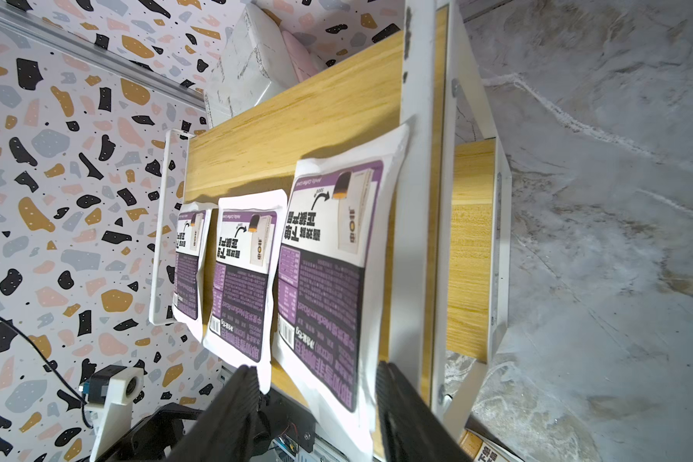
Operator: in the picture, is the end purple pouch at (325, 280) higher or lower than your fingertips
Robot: In the picture, the end purple pouch at (325, 280) appears higher than the fingertips.
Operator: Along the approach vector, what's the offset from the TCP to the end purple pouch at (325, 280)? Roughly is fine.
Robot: It's 0.04 meters.
